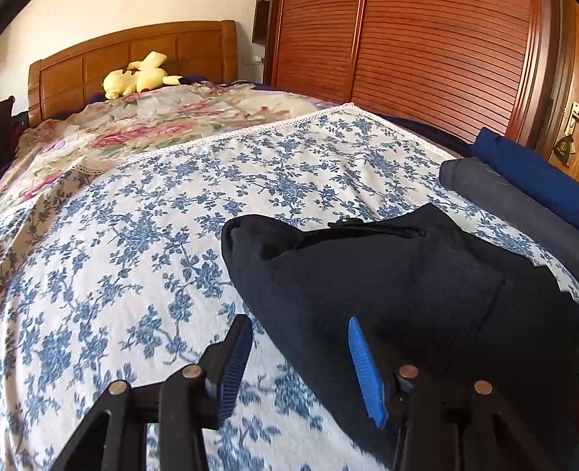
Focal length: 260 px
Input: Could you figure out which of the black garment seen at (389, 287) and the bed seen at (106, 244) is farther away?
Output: bed
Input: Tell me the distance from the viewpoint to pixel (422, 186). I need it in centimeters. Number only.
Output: 44.2
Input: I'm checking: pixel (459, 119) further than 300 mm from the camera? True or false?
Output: true
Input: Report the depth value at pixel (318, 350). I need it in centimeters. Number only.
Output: 13.4
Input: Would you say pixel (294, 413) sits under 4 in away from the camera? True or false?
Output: false
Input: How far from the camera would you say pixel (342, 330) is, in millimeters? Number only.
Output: 137
